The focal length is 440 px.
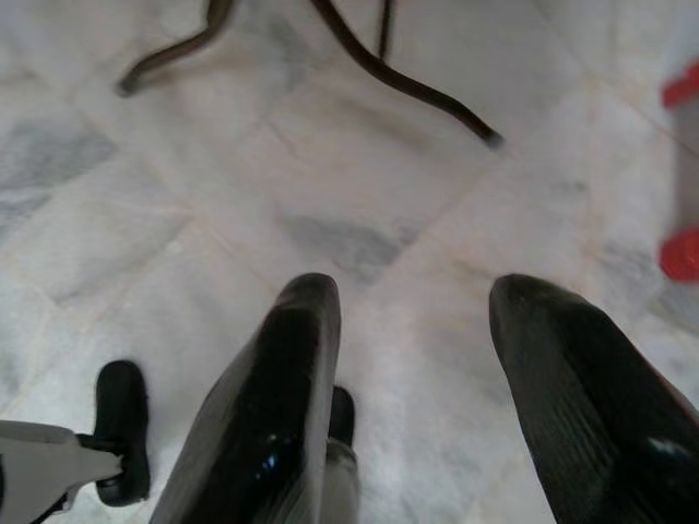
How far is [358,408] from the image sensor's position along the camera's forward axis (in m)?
0.64

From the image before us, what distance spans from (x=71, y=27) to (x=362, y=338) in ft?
2.68

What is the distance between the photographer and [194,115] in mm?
757

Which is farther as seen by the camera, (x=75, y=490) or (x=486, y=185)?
(x=486, y=185)

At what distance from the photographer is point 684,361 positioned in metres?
0.65

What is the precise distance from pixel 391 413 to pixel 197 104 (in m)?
0.61

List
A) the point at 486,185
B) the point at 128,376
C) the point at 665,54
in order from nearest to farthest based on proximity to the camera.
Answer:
the point at 128,376 → the point at 486,185 → the point at 665,54

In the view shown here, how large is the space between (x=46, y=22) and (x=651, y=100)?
114.3 cm

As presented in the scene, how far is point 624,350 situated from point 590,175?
75.8 cm

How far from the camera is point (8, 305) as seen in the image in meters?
0.67

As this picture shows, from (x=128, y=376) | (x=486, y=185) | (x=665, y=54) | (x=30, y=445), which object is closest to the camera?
(x=30, y=445)

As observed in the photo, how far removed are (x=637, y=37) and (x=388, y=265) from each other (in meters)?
0.67

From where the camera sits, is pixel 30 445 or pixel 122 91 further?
pixel 122 91

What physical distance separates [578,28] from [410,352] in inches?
27.68

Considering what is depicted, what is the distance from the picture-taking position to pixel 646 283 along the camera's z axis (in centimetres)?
67.6

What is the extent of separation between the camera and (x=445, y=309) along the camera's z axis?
666mm

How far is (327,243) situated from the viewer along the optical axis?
2.256 feet

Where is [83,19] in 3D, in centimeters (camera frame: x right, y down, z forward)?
(-51.8, -46.7, 84.9)

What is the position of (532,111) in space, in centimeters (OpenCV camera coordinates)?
(32.2, -26.1, 77.6)

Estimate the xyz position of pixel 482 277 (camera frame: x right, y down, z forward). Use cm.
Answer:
(20.2, 2.9, 67.5)

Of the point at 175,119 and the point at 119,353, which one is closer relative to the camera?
the point at 119,353

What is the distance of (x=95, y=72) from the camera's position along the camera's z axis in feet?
2.66

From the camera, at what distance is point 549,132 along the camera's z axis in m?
0.76
